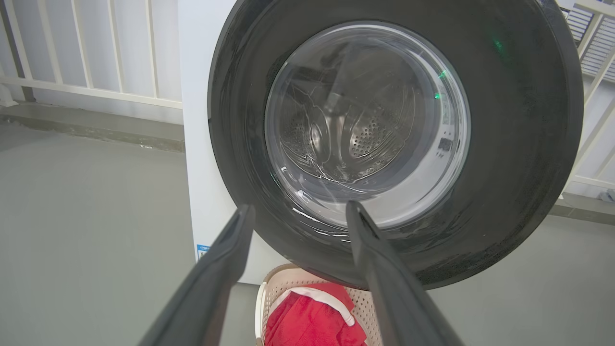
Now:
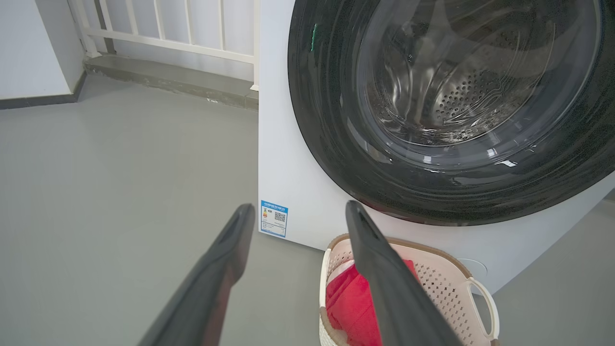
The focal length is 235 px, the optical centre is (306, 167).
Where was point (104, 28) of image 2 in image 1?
[22, 76]
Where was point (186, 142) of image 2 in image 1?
[117, 193]
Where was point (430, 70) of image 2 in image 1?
[341, 117]
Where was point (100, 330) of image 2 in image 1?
out of view
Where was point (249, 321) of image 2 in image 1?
out of view
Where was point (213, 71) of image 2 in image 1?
[148, 117]
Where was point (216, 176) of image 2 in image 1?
[153, 227]
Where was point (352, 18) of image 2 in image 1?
[270, 80]
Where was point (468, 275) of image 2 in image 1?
hidden
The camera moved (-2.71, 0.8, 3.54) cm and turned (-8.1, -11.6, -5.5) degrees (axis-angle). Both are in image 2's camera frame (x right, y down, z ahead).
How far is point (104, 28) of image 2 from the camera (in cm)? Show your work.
In image 1: (22, 76)
Lens distortion: too large to triangulate
Depth by eye: about 94.8 cm
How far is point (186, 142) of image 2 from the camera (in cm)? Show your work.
In image 1: (117, 193)
Lens distortion: small
Corrected for the turn = (117, 193) rotated by (8.1, 11.6, 5.5) degrees = (185, 145)
Parallax in y = 145 - 142 = 3 px, too small to triangulate
Depth by eye: about 76.4 cm
